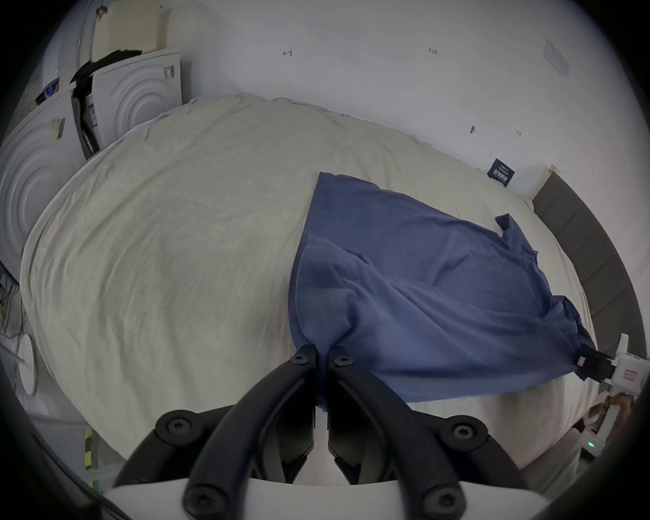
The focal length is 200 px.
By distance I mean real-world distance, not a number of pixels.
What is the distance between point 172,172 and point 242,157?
0.134 m

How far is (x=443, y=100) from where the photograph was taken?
63.1cm

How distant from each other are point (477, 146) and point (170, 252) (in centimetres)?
127.6

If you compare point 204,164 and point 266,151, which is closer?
point 204,164

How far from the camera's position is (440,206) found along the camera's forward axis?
357mm

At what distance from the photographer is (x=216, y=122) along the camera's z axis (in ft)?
1.403

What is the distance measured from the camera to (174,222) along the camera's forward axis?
8.30 inches

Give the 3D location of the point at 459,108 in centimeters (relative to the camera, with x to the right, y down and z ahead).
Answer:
(64.9, -72.9, 63.3)

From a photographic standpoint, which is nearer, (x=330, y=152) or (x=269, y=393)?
(x=269, y=393)

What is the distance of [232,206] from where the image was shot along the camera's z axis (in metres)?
0.245

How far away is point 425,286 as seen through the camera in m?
0.222

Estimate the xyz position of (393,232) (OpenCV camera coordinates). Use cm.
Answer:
(9.6, -3.8, 26.8)

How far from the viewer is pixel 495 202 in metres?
0.508

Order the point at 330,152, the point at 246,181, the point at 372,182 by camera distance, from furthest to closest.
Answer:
the point at 330,152, the point at 372,182, the point at 246,181

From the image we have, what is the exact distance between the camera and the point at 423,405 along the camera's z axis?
0.493 feet

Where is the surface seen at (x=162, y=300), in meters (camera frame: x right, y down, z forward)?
(-0.164, 0.041, 0.156)

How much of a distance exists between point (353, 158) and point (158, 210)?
0.378 meters

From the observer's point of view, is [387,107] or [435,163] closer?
[435,163]

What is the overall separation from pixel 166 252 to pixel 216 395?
6.50 inches

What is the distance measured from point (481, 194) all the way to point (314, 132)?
0.553m

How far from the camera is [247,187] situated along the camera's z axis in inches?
10.78

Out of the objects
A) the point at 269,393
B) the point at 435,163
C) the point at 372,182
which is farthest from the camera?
the point at 435,163

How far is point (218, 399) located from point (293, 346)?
0.082m
